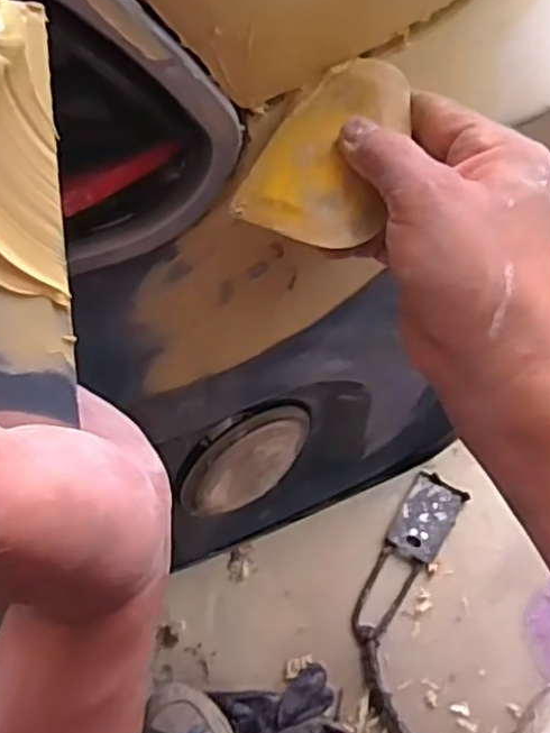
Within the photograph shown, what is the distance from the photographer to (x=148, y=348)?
1.277ft

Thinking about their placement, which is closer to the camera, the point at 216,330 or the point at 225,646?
the point at 216,330

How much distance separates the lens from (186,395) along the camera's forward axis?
39.9cm

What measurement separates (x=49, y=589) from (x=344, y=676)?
733 mm

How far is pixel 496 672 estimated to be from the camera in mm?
872

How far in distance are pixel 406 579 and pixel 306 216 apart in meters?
0.682

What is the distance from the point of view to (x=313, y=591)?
2.968ft

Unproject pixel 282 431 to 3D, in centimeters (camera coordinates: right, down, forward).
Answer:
(0.5, 4.7, 52.9)

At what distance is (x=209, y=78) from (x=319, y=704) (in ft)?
2.467

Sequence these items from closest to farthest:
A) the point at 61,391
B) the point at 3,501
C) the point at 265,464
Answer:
the point at 3,501
the point at 61,391
the point at 265,464

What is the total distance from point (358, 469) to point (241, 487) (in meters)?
0.140

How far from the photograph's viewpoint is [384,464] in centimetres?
62.0

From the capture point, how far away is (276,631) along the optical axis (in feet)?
2.915

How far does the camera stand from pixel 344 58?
0.344 m

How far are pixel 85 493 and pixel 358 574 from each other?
74.3 cm

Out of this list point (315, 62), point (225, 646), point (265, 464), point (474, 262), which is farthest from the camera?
point (225, 646)

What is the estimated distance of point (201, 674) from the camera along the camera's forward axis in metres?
0.864

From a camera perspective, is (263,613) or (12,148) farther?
(263,613)

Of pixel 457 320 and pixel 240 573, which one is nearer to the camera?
pixel 457 320

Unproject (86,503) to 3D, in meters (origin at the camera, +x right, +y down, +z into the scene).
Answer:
(-0.055, 0.040, 0.214)

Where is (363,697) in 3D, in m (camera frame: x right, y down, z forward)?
(0.101, 0.380, 0.856)

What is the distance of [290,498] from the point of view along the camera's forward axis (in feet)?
1.988

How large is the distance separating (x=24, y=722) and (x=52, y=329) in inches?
5.35
